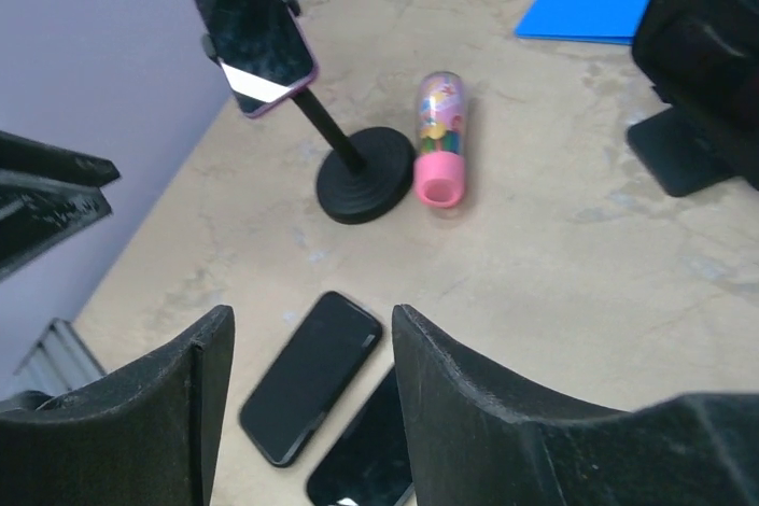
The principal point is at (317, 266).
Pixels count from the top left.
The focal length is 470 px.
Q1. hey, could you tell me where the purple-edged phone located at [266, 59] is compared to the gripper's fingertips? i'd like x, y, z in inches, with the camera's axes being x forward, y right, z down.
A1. (8.4, -1.5, -6.9)

